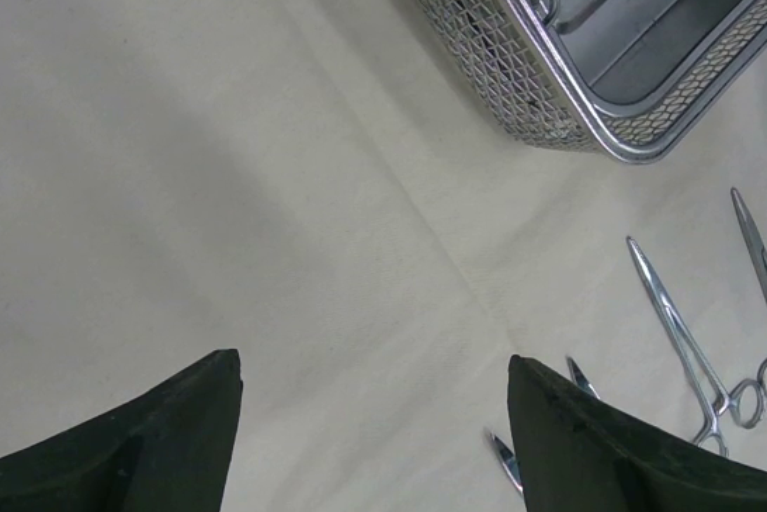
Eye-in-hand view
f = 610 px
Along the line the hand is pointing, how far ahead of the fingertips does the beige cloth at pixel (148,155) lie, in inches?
Approx. 3.7 inches
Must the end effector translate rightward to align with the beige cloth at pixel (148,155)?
No
